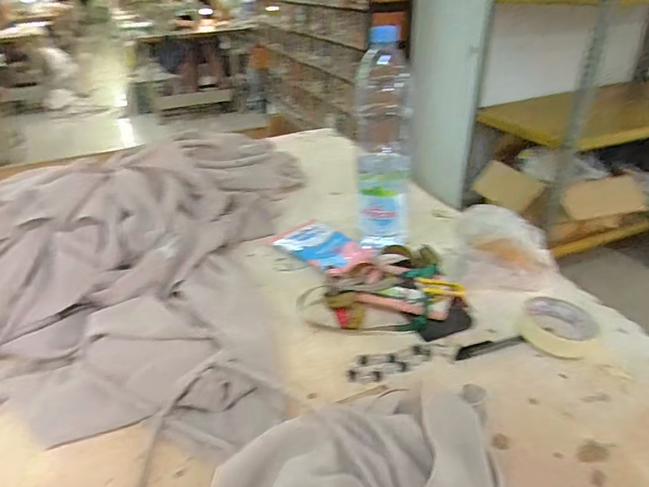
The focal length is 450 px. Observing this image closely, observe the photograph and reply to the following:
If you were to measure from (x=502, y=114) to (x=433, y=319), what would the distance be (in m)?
1.493

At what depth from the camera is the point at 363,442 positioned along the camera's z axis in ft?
1.306

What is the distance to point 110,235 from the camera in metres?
0.657

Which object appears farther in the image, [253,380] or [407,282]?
[407,282]

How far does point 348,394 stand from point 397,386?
5.6cm

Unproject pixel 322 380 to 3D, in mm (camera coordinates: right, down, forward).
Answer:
(-2, 159, 524)

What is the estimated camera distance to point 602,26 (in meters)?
1.379

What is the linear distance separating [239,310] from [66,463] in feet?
0.800

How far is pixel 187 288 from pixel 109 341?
126 millimetres

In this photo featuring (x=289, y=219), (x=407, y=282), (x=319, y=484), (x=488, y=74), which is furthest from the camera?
(x=488, y=74)

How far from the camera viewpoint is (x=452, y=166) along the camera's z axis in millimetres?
2057

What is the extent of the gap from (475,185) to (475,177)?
0.034 m

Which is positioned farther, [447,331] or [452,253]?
[452,253]

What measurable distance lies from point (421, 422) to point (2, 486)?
0.404 metres

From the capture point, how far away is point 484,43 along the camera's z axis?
1.795 m

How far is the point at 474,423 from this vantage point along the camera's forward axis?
44.1 cm

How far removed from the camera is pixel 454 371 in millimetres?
526

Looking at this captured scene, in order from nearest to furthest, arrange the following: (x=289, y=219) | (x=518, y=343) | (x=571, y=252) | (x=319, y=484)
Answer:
(x=319, y=484) → (x=518, y=343) → (x=289, y=219) → (x=571, y=252)

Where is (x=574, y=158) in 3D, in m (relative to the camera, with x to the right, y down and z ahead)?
(0.891, -0.301, 1.611)

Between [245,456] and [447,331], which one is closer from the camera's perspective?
[245,456]

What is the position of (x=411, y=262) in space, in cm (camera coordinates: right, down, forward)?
(13.2, 2.9, 68.8)

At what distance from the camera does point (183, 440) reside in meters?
0.462

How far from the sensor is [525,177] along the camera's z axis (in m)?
1.740
